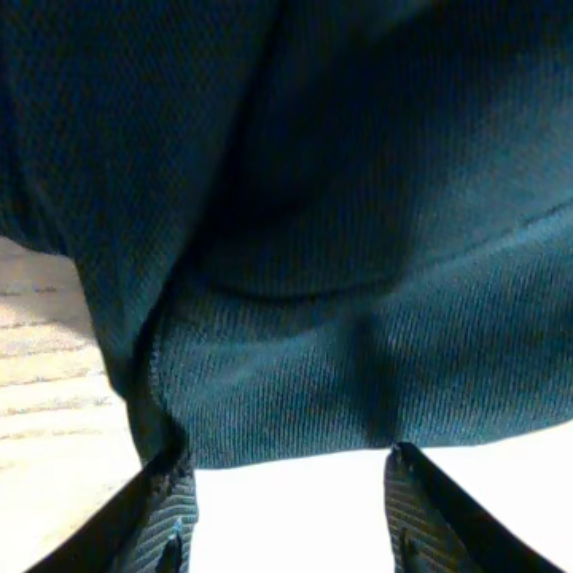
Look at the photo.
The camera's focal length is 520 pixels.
How far should the hand move laterally to line up with the black T-shirt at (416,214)?
(1) left 2 centimeters
(2) right 2 centimeters
Answer: 2
Tell me whether the black T-shirt is above or below the gripper axis in the wrist view, and how far.
(1) down 4 centimeters
(2) up 4 centimeters
Answer: 2
